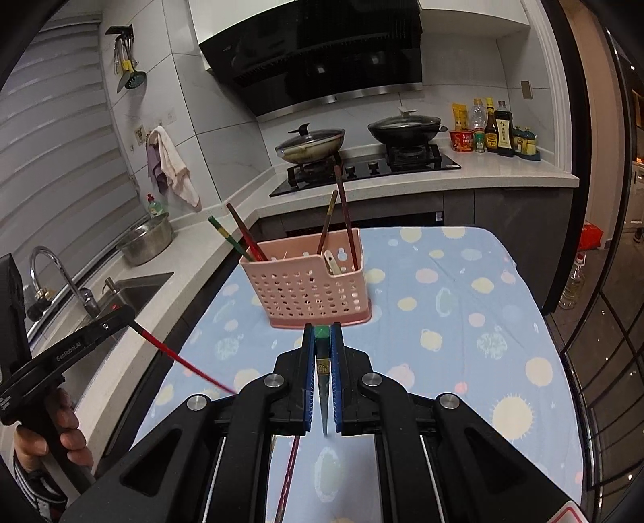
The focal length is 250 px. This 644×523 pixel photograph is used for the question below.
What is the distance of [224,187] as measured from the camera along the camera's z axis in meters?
0.931

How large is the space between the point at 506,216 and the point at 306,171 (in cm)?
86.1

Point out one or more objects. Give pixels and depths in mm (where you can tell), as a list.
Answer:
- green chopstick [323, 386]
- cloth-covered table [462, 322]: 348 mm

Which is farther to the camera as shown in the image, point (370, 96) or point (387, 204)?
point (370, 96)

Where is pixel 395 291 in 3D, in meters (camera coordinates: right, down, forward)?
(0.132, 0.039, 0.447)

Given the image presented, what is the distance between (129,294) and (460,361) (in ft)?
3.079

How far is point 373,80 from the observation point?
0.911 meters

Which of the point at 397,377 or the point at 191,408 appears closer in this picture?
the point at 191,408

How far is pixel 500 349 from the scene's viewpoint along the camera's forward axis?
0.939 feet

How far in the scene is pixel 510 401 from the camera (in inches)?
8.65

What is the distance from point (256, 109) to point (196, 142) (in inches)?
19.55

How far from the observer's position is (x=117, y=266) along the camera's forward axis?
79.5cm

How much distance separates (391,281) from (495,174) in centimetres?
60.4

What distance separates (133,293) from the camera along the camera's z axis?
0.653 meters

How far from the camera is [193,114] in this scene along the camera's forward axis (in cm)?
71.7

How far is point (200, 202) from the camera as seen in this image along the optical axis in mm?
919

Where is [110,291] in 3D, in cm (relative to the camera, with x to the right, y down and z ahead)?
(-79.4, 7.7, 67.6)

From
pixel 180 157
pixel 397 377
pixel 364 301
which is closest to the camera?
pixel 397 377
